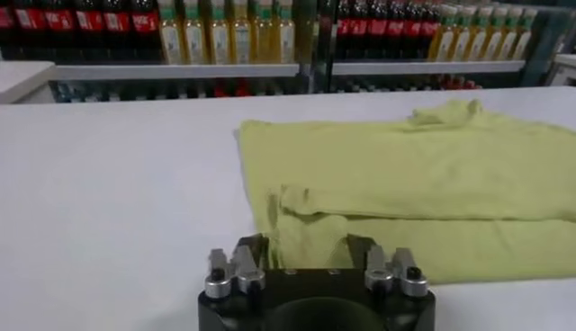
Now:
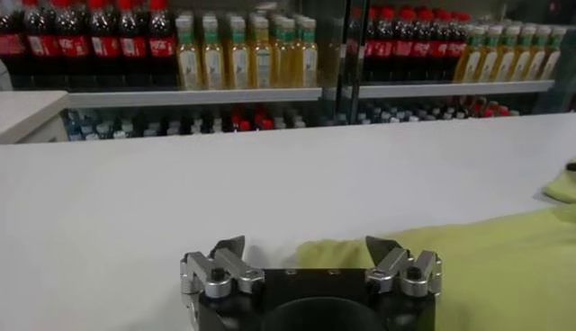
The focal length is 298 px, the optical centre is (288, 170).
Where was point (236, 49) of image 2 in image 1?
[216, 25]
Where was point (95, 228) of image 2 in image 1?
[75, 165]
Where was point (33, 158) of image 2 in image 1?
[24, 116]
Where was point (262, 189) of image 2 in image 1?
[213, 141]
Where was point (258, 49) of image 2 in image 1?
[237, 25]
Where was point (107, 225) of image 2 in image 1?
[84, 163]
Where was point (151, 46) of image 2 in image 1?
[134, 21]
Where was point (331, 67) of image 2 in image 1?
[307, 45]
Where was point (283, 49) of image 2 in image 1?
[261, 25]
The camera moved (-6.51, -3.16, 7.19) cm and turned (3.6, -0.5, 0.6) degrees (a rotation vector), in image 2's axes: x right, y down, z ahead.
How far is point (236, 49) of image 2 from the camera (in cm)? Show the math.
Match in image 1: (216, 25)
Lens distortion: small
With the camera's turn undone = (216, 25) rotated by (-3.6, 0.5, -0.6) degrees = (219, 48)
Shift in x = 219 - 236 = -17 px
Pixels from centre = 219 - 288 = -69 px
Depth = (focal length × move right - pixels from centre × move ahead) / shift = (298 × (-6.51) - (-69) × 7.19) / (-17) = (-1939.98 - (-496.11)) / (-17) = -1443.87 / (-17) = 84.9 cm
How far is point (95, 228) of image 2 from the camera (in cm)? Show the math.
Match in image 1: (75, 165)
Lens distortion: small
With the camera's turn undone = (75, 165) rotated by (-3.6, 0.5, -0.6) degrees = (79, 186)
Shift in y = 186 - 228 = -42 px
Pixels from centre = 186 - 170 = 16 px
Depth = (focal length × move down - pixels from centre × move ahead) / shift = (298 × (-3.16) - 16 × 7.19) / (-42) = (-941.68 - 115.04) / (-42) = -1056.72 / (-42) = 25.2 cm
